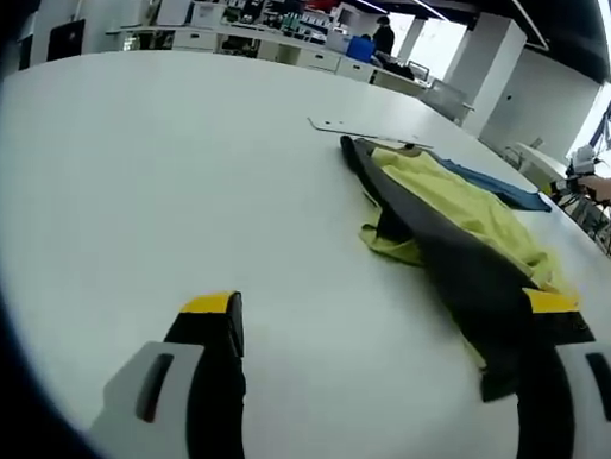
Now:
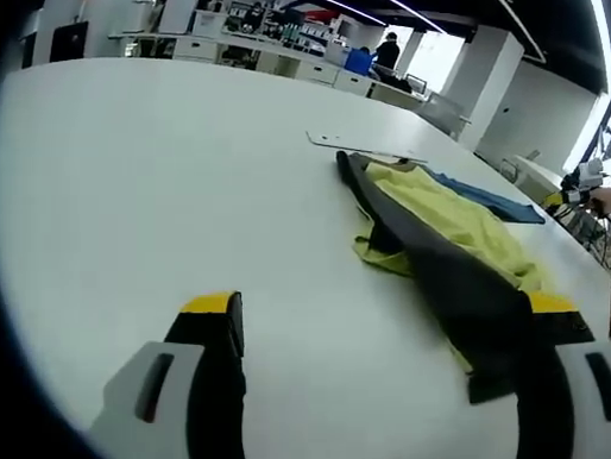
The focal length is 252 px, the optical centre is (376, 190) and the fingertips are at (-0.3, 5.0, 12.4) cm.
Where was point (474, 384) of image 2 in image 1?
[487, 381]
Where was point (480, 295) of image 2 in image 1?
[495, 285]
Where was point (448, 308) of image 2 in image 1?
[460, 299]
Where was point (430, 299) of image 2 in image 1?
[442, 289]
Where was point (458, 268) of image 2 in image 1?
[469, 256]
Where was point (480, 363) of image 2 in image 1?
[493, 358]
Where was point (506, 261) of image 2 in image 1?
[518, 249]
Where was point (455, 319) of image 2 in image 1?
[468, 310]
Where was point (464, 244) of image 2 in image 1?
[474, 231]
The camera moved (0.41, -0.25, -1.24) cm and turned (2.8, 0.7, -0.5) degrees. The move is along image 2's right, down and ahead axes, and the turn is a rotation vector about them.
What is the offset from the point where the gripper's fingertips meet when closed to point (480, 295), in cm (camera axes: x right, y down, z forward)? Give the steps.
Match in image 1: (495, 285)
Lens distortion: too large to triangulate
Estimated depth ≈ 19.0 cm
Right of the camera ≈ 9.0 cm
Down from the camera ≈ 9.1 cm
Offset = (right, down, depth) - fingertips = (9.0, 9.1, 19.0) - (-0.3, 5.0, 12.4) = (9.3, 4.1, 6.6) cm
If I closed now, would that point be between the fingertips? no
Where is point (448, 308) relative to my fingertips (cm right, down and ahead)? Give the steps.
Match in image 1: (460, 299)
Lens distortion: too large to triangulate
Estimated depth ≈ 17.9 cm
Right of the camera ≈ 5.8 cm
Down from the camera ≈ 9.5 cm
Offset = (right, down, depth) - fingertips = (5.8, 9.5, 17.9) - (-0.3, 5.0, 12.4) = (6.1, 4.5, 5.5) cm
If I closed now, would that point be between the fingertips? no
